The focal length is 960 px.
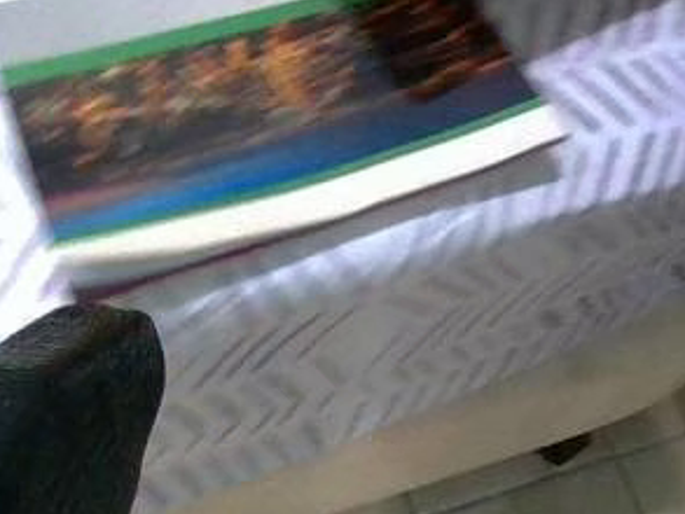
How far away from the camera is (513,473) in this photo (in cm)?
79.8

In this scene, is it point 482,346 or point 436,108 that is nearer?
point 436,108

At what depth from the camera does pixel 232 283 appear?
0.352 m

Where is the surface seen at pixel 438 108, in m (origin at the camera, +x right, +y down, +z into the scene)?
(0.038, -0.059, 0.377)

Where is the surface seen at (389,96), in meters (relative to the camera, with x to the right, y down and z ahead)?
(0.019, -0.064, 0.378)

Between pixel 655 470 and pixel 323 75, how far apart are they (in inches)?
22.75

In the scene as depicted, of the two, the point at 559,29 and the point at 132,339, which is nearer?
the point at 132,339

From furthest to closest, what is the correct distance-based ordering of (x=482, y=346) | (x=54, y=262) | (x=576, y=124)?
(x=482, y=346) → (x=576, y=124) → (x=54, y=262)

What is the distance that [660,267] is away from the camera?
0.471 metres

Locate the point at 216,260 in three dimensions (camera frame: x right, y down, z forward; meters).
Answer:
(-0.045, 0.001, 0.346)

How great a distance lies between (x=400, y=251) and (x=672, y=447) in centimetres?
55.6

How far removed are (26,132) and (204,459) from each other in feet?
0.561

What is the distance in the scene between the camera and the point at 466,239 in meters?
0.377

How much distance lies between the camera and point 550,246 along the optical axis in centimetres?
40.4

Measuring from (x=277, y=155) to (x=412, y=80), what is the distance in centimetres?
6.6

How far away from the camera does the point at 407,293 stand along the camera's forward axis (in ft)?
1.279

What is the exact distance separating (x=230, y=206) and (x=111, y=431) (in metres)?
0.264

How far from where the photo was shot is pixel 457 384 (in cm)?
48.5

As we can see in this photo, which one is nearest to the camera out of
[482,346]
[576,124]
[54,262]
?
[54,262]

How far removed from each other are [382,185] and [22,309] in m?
0.136

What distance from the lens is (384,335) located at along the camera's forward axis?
410mm

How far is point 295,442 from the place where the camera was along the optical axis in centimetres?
46.3

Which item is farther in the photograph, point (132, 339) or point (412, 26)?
point (412, 26)
